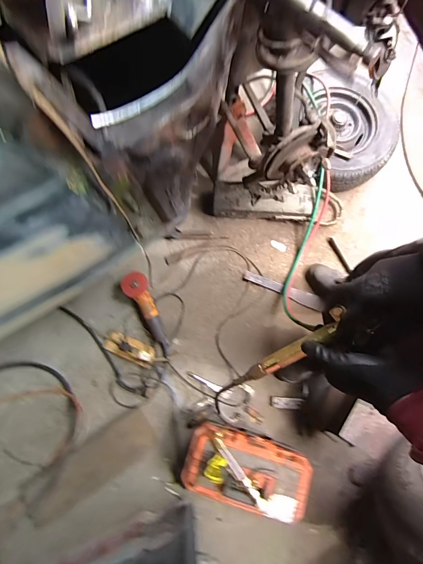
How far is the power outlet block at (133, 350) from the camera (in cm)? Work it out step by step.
Endpoints: (104, 339), (155, 360)
True span ≈ 21.7 cm
Span in pixels = √((155 − 104)² + (360 − 339)²) = 55 px
Focal length ≈ 300 px
Distance = focal length × true span / span in pixels = 300 × 21.7 / 55 = 118.4 cm
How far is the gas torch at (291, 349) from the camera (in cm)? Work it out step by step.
Endpoints: (236, 385), (344, 309)
True span ≈ 22.0 cm
Span in pixels = √((344 − 236)² + (385 − 309)²) = 132 px
Distance = focal length × true span / span in pixels = 300 × 22.0 / 132 = 50.0 cm
